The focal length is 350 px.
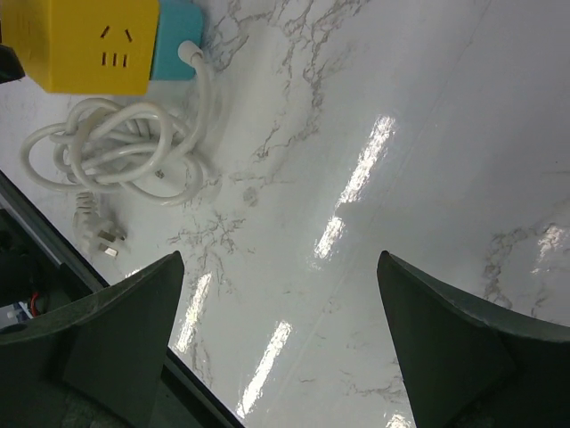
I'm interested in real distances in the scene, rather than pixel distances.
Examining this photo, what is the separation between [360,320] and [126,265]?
22.7 cm

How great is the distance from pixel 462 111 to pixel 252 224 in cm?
14.0

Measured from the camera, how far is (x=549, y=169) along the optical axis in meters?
0.15

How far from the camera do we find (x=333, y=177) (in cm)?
20.1

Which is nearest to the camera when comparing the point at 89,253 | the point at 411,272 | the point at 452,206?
the point at 411,272

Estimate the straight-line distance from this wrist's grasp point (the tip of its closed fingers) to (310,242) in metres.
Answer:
0.07

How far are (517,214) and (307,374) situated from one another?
158 mm

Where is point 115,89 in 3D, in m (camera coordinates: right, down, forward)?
(-0.101, -0.075, 0.208)

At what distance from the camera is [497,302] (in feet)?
0.54

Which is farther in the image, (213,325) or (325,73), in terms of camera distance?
(213,325)

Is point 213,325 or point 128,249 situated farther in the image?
point 128,249

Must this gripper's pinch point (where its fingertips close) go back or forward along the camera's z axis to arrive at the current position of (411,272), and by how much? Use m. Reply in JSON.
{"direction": "back", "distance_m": 0.030}

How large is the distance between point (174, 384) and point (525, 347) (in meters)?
0.32

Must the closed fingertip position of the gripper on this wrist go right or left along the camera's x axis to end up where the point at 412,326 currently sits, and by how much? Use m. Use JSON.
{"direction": "right", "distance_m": 0.044}

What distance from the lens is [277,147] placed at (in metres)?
0.22

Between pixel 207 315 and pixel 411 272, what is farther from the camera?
pixel 207 315

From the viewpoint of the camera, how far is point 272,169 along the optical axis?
22.3cm

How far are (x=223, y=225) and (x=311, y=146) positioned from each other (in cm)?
8.9

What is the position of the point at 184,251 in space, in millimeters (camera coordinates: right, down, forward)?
(-79, 30, 278)

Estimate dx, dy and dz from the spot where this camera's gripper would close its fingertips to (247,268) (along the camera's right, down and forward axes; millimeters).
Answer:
(-24, 17, 97)

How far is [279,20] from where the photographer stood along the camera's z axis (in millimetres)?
205

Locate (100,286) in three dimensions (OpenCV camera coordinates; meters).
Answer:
(-0.190, 0.074, 0.359)

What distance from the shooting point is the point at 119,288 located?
105 mm

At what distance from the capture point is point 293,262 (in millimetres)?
224

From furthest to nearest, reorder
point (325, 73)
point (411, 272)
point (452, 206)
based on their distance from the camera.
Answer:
point (325, 73)
point (452, 206)
point (411, 272)

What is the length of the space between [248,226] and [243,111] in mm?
77

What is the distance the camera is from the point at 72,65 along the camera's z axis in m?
0.18
